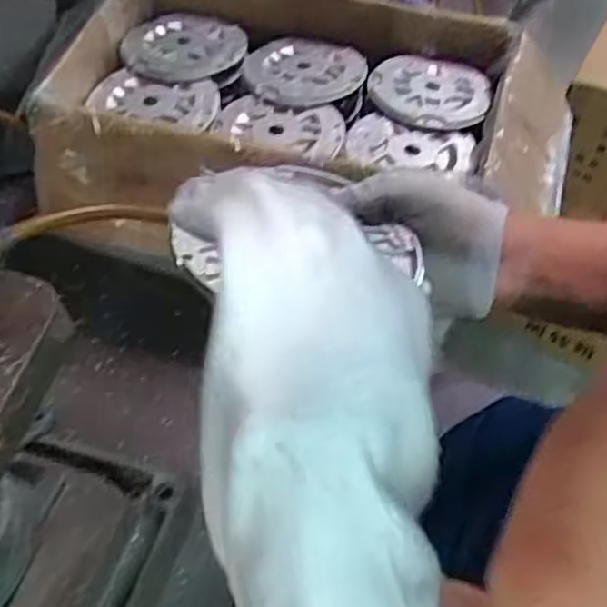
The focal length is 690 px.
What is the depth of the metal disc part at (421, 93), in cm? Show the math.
Edges: (367, 84), (489, 106)
Actual size ≈ 13.7 cm
Apparent size = √((489 − 367)² + (106 − 84)²) = 124 px
Depth = focal length × actual size / apparent size = 690 × 13.7 / 124 = 76.2 cm
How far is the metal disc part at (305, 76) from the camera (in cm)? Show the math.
Edges: (242, 64), (364, 82)
Actual size ≈ 13.8 cm
Apparent size = √((364 − 242)² + (82 − 64)²) = 123 px
Depth = focal length × actual size / apparent size = 690 × 13.8 / 123 = 77.4 cm
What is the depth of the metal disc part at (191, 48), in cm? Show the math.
Edges: (119, 48), (247, 48)
Actual size ≈ 14.7 cm
Apparent size = 247 − 119 = 128 px
Depth = focal length × actual size / apparent size = 690 × 14.7 / 128 = 79.2 cm
